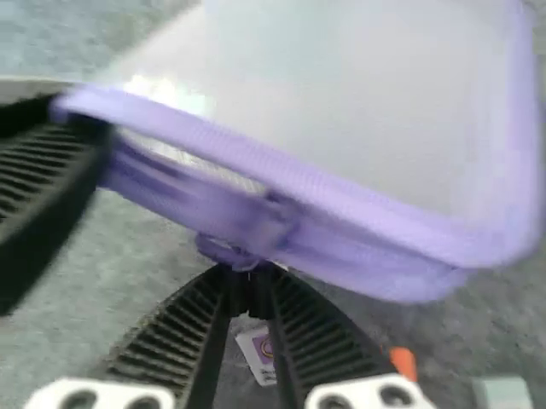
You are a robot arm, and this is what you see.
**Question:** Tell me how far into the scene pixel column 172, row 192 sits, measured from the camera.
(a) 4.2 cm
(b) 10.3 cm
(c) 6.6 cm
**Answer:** b

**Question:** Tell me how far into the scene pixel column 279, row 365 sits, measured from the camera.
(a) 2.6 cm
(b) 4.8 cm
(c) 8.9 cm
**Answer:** c

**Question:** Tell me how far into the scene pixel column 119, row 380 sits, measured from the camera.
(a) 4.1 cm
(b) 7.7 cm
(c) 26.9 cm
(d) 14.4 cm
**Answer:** b

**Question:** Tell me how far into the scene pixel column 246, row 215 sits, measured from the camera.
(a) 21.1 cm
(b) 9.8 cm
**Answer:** b

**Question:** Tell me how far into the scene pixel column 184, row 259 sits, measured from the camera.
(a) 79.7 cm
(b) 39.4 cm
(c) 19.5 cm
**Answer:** c

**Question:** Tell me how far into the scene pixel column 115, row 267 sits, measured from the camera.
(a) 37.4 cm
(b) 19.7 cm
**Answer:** b

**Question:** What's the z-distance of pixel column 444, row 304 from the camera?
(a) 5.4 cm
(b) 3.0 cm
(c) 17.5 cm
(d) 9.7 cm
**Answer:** c

